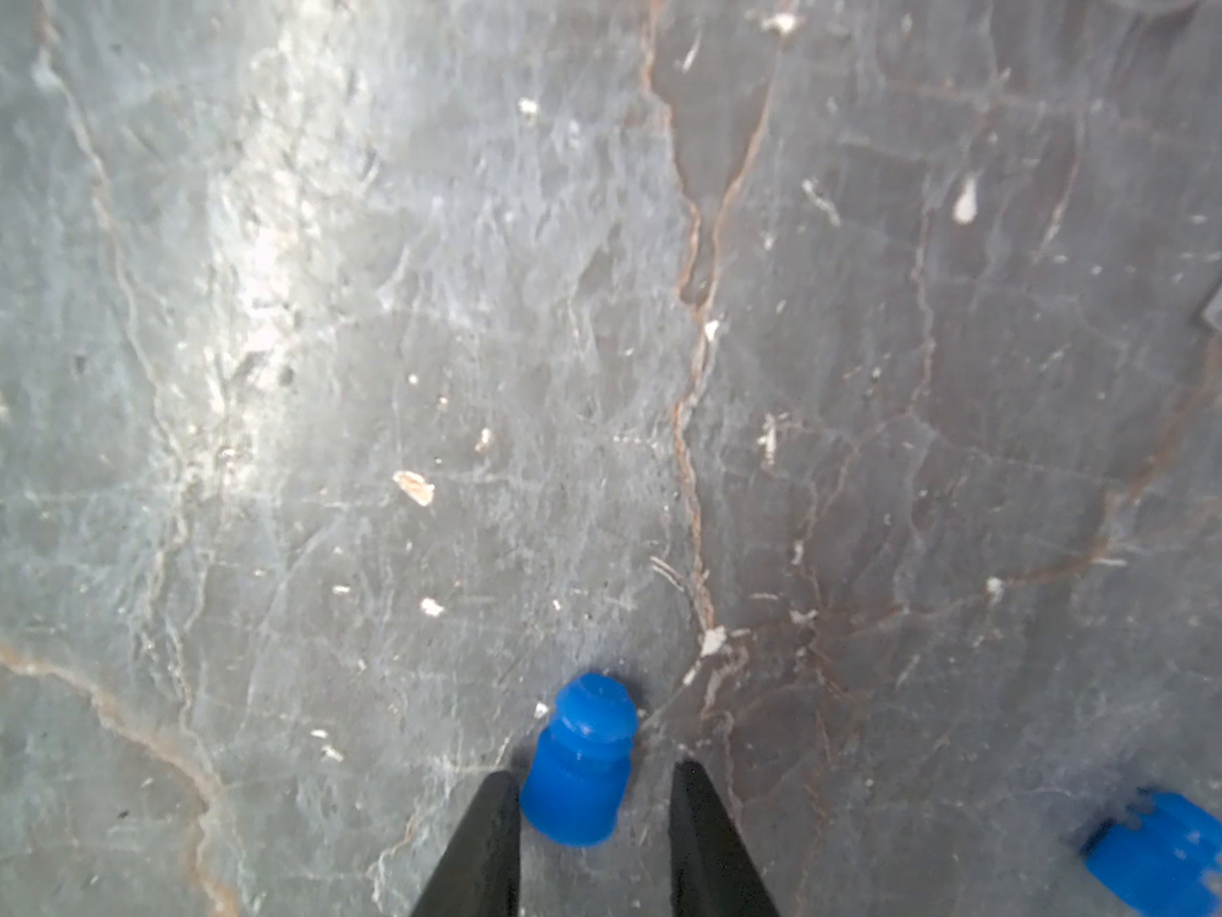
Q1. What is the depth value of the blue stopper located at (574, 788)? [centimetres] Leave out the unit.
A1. 9

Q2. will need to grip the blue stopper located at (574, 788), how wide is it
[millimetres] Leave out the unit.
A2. 16

